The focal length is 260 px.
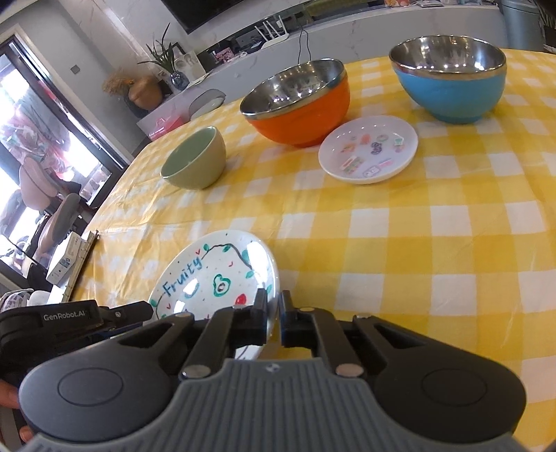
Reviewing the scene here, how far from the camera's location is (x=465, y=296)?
0.121 metres

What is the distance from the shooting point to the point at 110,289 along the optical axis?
315 millimetres

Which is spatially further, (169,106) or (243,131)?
(169,106)

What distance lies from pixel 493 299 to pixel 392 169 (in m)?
0.127

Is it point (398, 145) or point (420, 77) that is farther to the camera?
point (398, 145)

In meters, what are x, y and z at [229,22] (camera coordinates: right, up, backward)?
(-0.317, 1.491, -1.365)

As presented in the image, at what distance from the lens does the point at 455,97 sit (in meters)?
0.154

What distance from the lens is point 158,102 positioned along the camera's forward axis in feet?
6.502

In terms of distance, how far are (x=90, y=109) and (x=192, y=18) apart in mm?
1341

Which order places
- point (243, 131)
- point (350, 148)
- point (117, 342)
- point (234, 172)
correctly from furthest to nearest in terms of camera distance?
point (243, 131) > point (234, 172) > point (350, 148) > point (117, 342)

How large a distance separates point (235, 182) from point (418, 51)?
0.870 ft

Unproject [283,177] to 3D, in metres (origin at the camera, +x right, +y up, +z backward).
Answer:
(0.009, 0.059, -0.266)

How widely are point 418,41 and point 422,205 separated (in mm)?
194

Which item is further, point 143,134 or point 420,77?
point 143,134

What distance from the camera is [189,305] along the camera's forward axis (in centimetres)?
19.5

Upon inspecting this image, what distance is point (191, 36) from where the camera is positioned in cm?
149.6

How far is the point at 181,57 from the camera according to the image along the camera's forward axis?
64.48 inches

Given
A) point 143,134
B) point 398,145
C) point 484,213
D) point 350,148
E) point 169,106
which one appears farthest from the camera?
point 143,134

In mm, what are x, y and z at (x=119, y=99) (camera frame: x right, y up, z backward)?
(-1561, 1352, -2024)

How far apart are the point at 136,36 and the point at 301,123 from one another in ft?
7.674

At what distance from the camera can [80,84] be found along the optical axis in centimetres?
166.2

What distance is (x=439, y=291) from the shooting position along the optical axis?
13.2 cm

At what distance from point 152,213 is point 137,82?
224.0 cm
